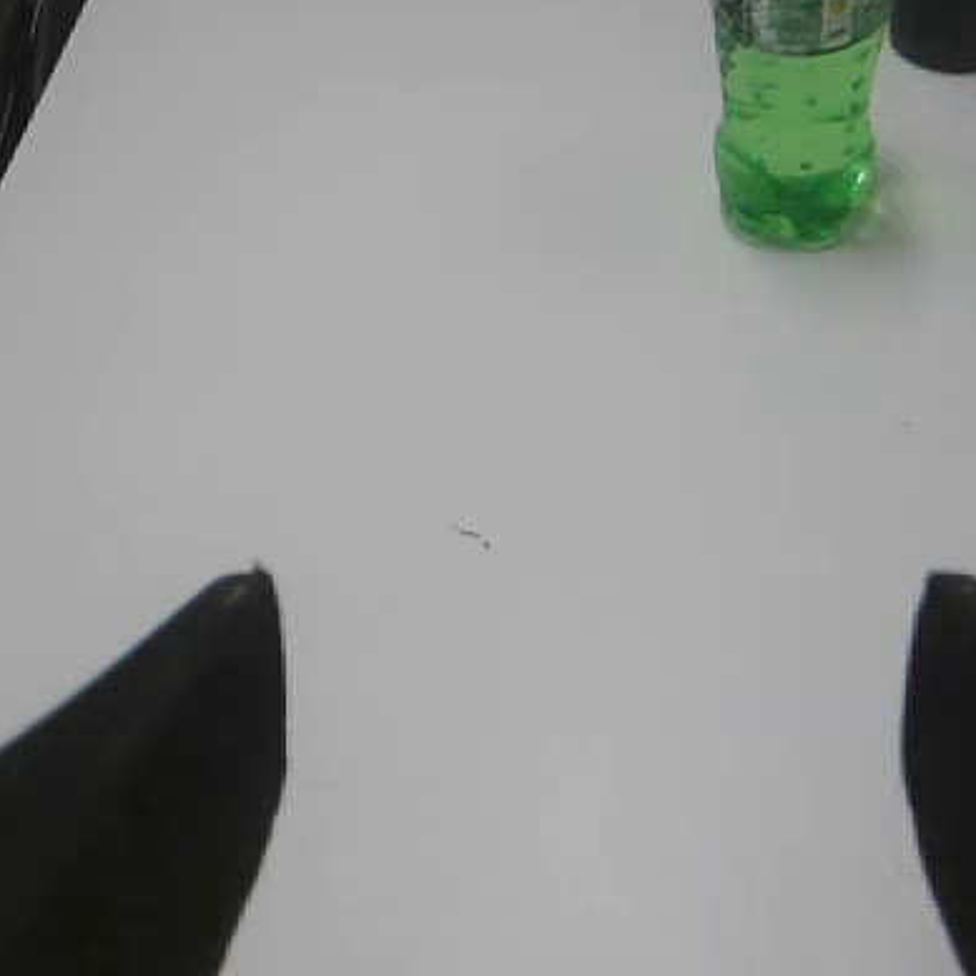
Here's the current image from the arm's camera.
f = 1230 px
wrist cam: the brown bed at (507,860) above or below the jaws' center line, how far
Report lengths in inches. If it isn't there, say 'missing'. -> missing
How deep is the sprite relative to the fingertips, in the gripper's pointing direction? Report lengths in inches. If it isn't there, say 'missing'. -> 11.6 inches
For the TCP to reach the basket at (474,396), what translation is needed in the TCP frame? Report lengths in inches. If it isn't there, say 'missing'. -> missing
